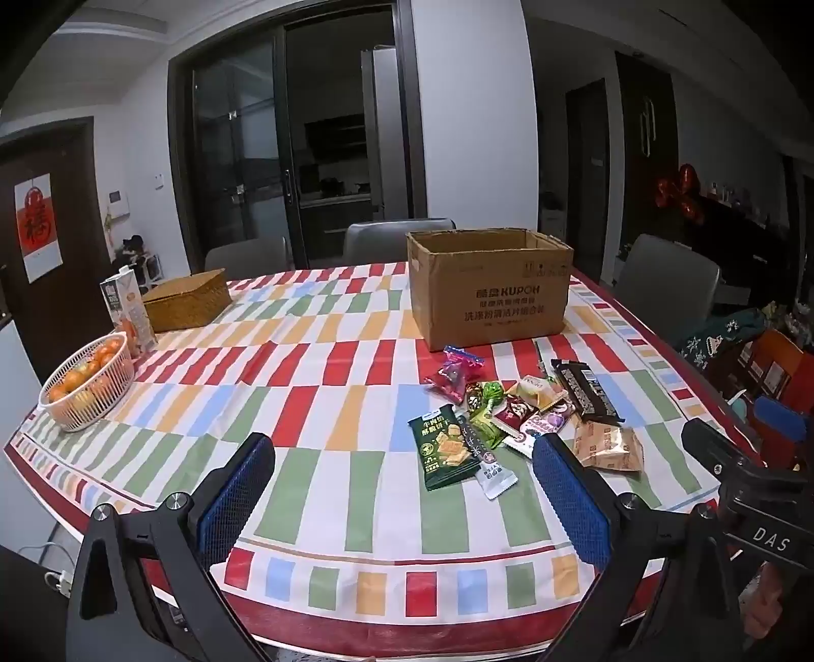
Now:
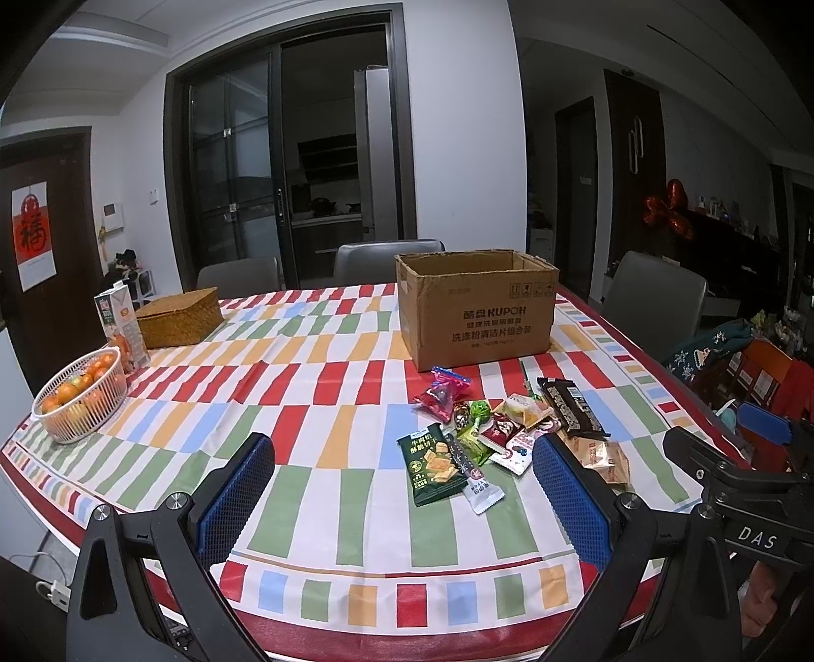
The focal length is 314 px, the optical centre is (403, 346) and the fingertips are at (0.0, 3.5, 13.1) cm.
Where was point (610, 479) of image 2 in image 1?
[624, 466]
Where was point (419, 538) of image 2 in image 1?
[430, 524]
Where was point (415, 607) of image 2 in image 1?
[424, 595]
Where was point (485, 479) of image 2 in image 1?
[498, 463]
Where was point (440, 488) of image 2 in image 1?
[452, 472]
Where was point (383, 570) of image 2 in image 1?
[393, 557]
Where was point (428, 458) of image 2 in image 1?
[440, 440]
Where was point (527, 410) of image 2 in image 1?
[541, 392]
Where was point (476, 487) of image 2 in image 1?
[489, 471]
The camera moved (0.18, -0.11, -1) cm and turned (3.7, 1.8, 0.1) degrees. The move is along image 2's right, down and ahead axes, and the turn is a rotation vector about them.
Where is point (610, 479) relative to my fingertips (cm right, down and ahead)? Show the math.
In image 1: (624, 466)
Lens distortion: too large to triangulate
Depth by eye ≈ 23.9 cm
Right of the camera ≈ 20.4 cm
Down from the camera ≈ 13.1 cm
Offset = (right, down, depth) − fingertips = (20.4, 13.1, 23.9) − (0.0, 3.5, 13.1) = (20.4, 9.6, 10.8) cm
Between the fingers? no
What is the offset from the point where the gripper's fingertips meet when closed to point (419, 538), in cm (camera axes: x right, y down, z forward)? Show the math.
In image 1: (430, 524)
Lens distortion: too large to triangulate
Depth by eye ≈ 23.4 cm
Right of the camera ≈ 1.4 cm
Down from the camera ≈ 16.5 cm
Offset = (right, down, depth) − fingertips = (1.4, 16.5, 23.4) − (0.0, 3.5, 13.1) = (1.4, 13.0, 10.3) cm
Between the fingers? no
